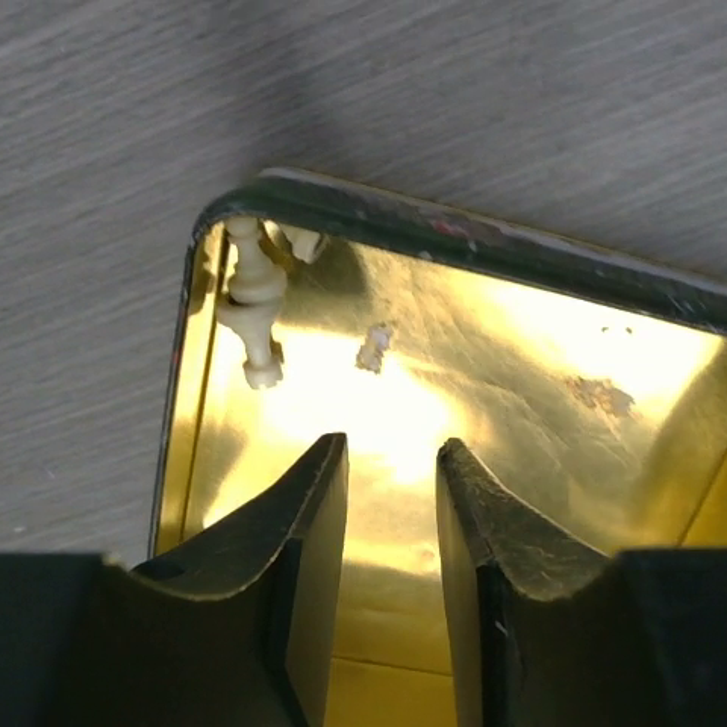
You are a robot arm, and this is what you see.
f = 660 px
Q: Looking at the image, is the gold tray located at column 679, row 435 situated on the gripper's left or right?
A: Right for the gold tray located at column 679, row 435.
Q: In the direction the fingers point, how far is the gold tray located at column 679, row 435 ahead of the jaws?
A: 3.8 cm.
